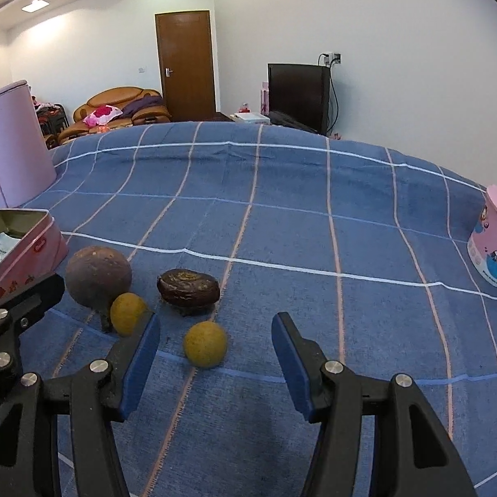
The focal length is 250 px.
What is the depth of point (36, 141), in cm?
32.8
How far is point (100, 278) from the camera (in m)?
0.15
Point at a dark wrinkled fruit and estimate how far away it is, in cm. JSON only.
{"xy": [189, 287], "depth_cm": 15.6}
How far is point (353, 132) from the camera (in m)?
1.17
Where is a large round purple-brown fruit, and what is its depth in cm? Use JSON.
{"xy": [99, 276], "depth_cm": 15.0}
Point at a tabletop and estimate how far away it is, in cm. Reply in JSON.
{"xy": [293, 215], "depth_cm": 24.9}
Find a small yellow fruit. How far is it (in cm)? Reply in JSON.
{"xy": [205, 343], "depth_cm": 13.0}
